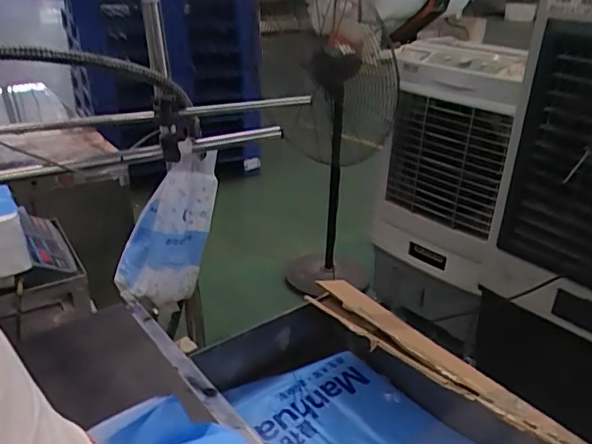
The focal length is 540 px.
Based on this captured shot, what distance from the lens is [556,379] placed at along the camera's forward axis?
1765 mm

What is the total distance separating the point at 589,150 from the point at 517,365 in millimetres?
752

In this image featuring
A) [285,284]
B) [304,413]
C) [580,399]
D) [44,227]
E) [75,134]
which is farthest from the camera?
[285,284]

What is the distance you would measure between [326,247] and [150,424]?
7.252ft

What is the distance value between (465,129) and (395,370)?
4.379 ft

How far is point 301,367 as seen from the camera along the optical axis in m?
1.028

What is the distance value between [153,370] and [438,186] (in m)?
1.556

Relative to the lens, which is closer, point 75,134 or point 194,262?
point 194,262

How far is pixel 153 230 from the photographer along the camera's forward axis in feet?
3.239

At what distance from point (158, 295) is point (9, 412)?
792 millimetres

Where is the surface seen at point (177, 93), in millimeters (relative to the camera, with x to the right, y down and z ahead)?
(-193, -208, 875)

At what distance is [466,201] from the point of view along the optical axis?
6.801ft

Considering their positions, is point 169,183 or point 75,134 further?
point 75,134

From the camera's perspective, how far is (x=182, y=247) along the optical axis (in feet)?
3.359

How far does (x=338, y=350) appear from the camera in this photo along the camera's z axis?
1.047 m

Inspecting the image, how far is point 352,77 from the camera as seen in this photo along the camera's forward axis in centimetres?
239.4

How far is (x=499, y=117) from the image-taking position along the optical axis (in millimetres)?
2013

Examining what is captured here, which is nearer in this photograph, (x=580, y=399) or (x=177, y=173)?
(x=177, y=173)

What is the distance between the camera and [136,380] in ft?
2.784

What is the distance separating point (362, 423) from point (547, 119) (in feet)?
3.991

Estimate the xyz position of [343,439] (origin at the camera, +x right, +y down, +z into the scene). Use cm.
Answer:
(8.0, 36.2, 89.9)

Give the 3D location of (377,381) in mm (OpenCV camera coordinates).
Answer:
(153, 299, 1010)

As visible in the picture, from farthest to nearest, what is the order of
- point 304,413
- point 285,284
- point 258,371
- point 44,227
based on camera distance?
point 285,284
point 44,227
point 258,371
point 304,413
